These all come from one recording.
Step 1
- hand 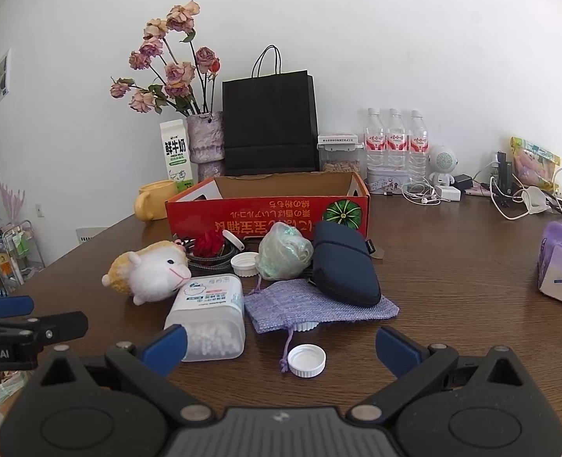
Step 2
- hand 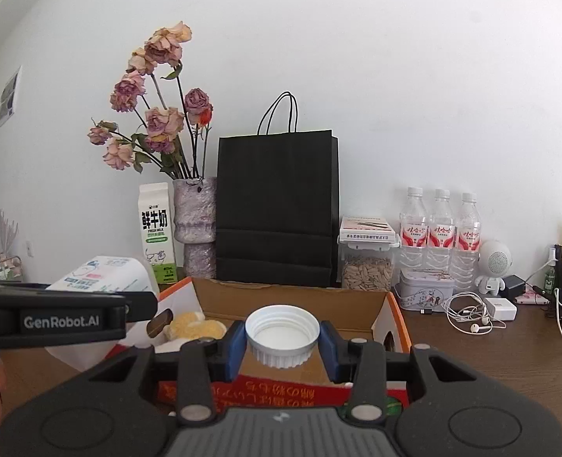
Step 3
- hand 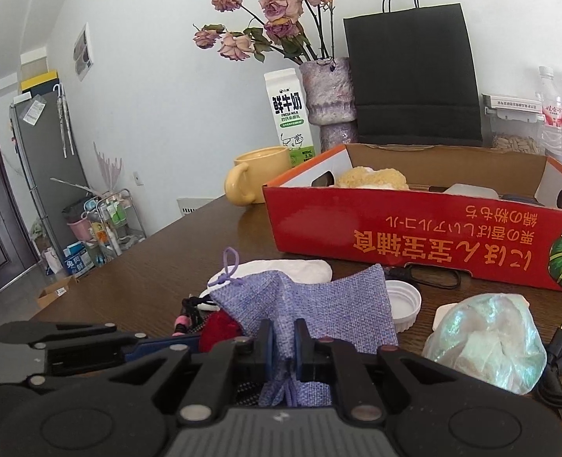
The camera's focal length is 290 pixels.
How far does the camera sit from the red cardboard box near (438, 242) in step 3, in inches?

approx. 8.0 inches

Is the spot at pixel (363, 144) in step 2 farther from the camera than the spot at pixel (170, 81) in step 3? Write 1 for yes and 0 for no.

0

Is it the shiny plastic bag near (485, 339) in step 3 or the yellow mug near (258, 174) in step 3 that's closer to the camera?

the shiny plastic bag

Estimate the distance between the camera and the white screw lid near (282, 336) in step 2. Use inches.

approx. 5.1 inches

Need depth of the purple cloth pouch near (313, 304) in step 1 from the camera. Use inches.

approx. 10.2 inches

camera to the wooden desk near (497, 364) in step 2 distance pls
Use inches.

approx. 11.5 inches

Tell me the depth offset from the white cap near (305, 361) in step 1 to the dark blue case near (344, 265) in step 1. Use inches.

approx. 3.0 inches

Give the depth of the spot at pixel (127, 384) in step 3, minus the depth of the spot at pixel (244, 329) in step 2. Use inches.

-2.4 inches

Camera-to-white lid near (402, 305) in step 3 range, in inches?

approx. 6.9 inches

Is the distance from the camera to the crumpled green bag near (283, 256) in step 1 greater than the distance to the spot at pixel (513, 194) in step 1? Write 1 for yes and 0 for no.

0

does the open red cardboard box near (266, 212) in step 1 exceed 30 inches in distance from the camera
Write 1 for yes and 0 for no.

0

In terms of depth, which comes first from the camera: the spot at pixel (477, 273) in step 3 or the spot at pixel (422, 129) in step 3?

the spot at pixel (477, 273) in step 3

